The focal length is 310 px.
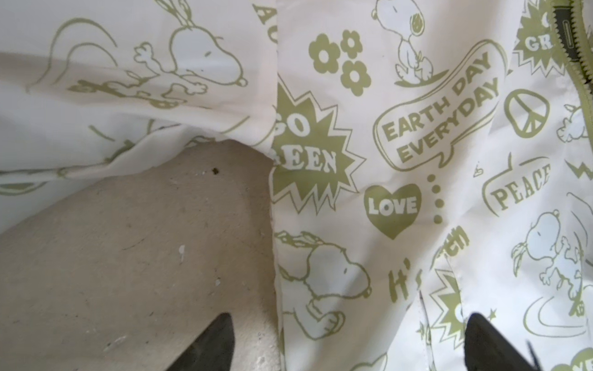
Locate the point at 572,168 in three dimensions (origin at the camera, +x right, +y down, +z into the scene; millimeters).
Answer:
(182, -10, 173)

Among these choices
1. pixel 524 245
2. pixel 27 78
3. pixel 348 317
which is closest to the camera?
pixel 27 78

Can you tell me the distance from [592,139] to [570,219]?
5.6 centimetres

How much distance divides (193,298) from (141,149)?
2.47 inches

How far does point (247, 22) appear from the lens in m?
0.133

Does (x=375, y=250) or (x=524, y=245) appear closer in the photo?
(x=375, y=250)

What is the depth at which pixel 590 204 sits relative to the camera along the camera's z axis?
0.174 m

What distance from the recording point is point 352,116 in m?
0.145

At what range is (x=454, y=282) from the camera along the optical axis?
15.3 cm

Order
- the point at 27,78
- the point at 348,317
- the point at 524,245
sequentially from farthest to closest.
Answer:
the point at 524,245 → the point at 348,317 → the point at 27,78

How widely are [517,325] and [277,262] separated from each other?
140mm

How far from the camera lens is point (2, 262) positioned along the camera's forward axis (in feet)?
0.452

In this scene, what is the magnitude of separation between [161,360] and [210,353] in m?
0.070

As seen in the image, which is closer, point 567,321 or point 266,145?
point 266,145

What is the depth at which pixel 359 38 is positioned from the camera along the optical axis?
0.145 m

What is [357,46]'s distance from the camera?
0.145m

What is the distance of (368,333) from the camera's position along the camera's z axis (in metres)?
0.130

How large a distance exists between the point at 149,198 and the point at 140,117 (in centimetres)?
4.0

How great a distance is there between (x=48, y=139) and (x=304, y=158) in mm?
86

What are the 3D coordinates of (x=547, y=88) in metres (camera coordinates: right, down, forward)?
(0.165, -0.060, 0.172)

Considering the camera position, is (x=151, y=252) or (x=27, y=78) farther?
(x=151, y=252)

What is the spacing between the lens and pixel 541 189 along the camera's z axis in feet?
0.550

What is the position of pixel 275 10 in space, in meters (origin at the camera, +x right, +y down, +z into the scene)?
(-0.009, -0.075, 0.137)
